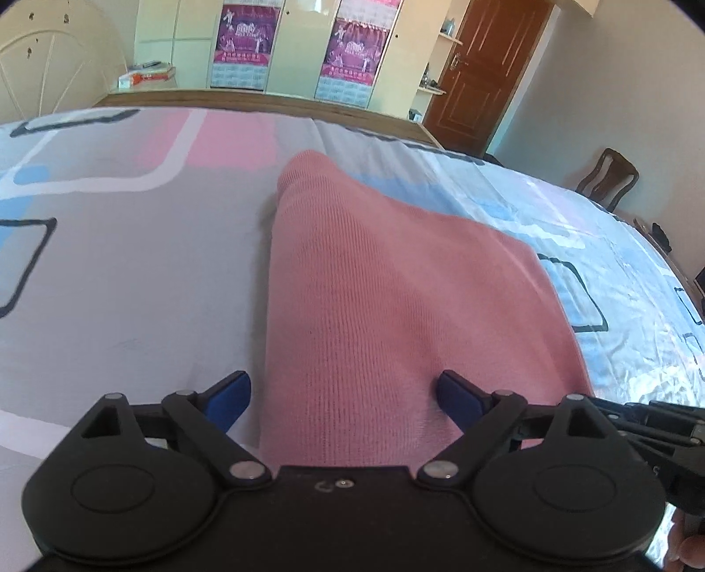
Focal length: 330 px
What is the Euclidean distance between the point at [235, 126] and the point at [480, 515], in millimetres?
437 millimetres
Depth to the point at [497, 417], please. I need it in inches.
3.2 inches
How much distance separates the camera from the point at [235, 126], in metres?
0.357 metres
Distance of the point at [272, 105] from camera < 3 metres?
Yep
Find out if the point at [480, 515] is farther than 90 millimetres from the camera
Nope
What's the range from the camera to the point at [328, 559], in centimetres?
3.8 centimetres
